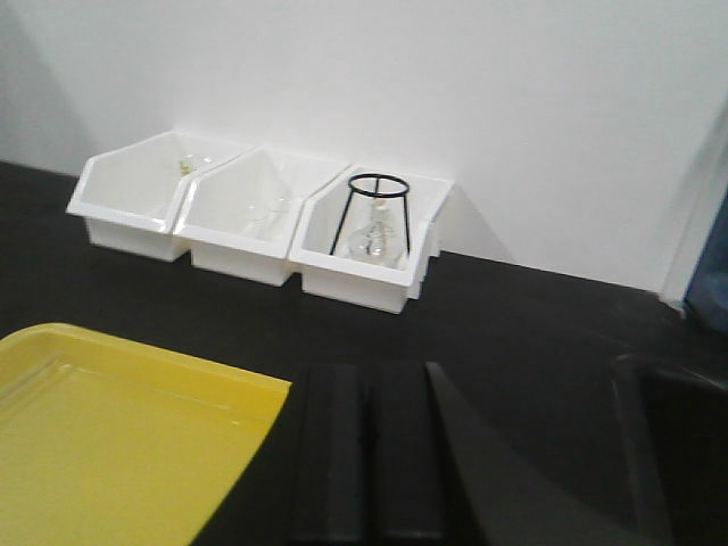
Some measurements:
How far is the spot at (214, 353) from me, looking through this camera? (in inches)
23.0 inches.
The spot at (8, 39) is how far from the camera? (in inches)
37.3 inches.
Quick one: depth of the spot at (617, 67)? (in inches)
27.4 inches.
